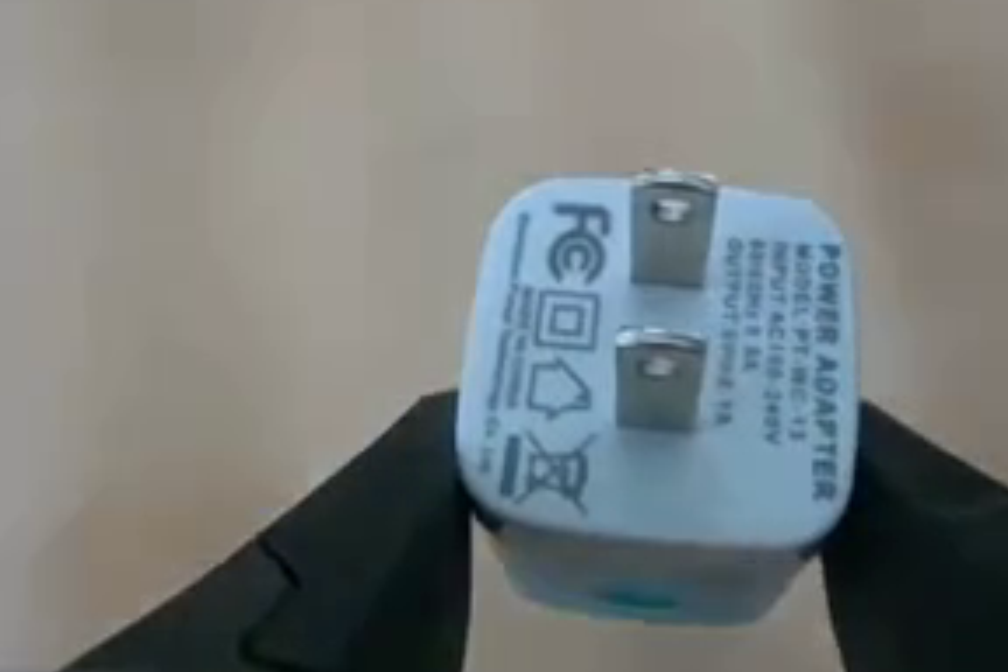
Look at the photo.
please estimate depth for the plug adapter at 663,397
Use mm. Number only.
84
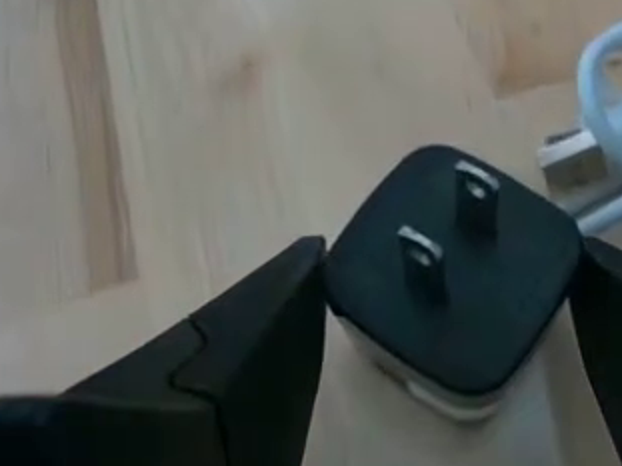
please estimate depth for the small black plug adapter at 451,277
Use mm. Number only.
92
